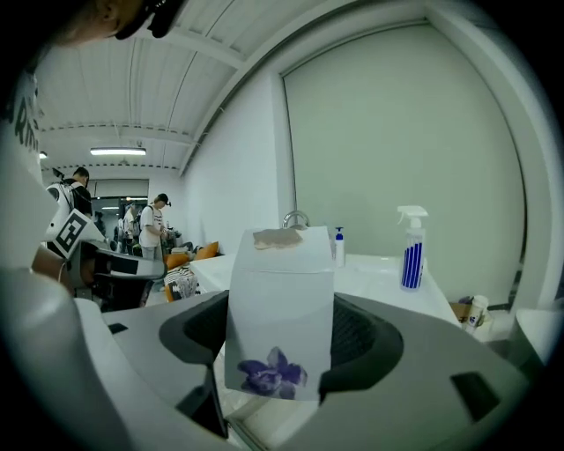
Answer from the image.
How far is the point at <167, 221> from where the picture was taken?
Approx. 10.5 ft.
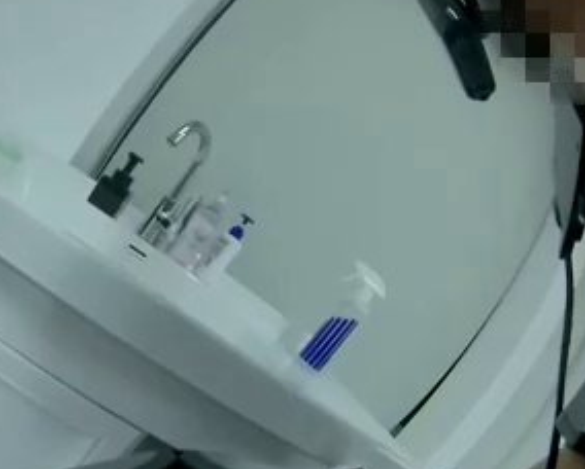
How far is the spray bottle located at <332, 328> from where the picture was taken?
Approx. 2.1 ft.
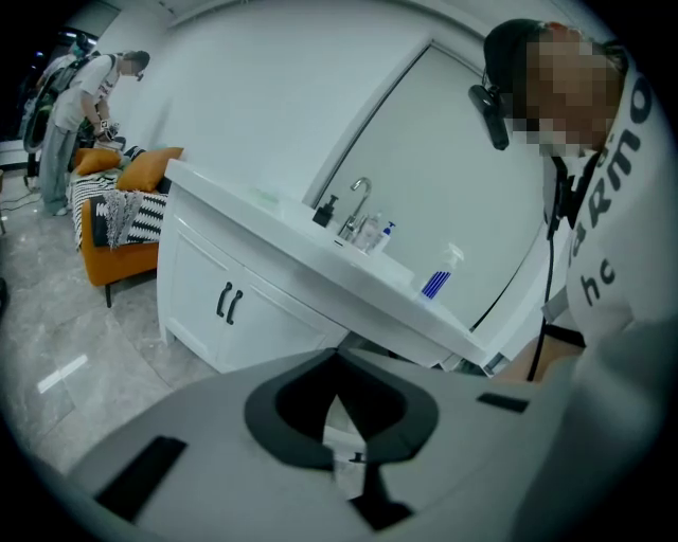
How far is the spray bottle located at <442, 274> from where the picture was taken?
Approx. 1.9 ft.
